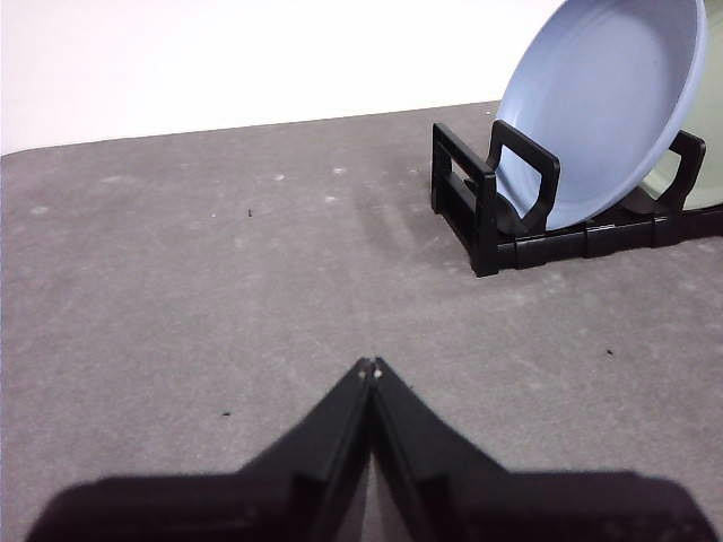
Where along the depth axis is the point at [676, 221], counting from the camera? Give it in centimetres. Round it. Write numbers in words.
Thirty-eight centimetres.

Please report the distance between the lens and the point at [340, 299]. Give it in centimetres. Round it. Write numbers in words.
Thirty-five centimetres.

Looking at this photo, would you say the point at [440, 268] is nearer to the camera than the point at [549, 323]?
No.

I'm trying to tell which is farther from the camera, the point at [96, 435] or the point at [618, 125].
The point at [618, 125].

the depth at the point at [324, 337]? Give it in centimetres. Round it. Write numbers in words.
Thirty-two centimetres.

